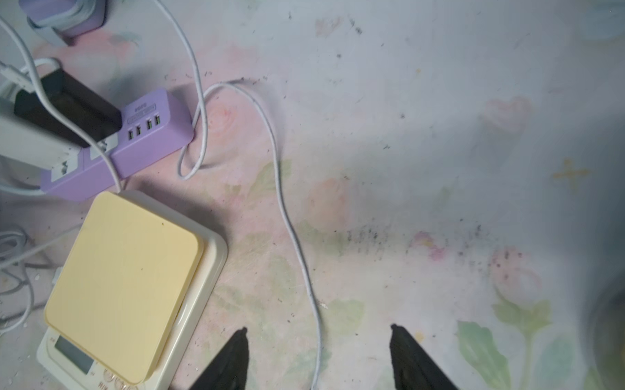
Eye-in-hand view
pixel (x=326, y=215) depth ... 0.219 m
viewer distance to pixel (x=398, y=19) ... 0.249 m
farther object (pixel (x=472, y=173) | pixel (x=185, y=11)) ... pixel (x=185, y=11)
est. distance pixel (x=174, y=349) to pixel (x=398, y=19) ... 0.368 m
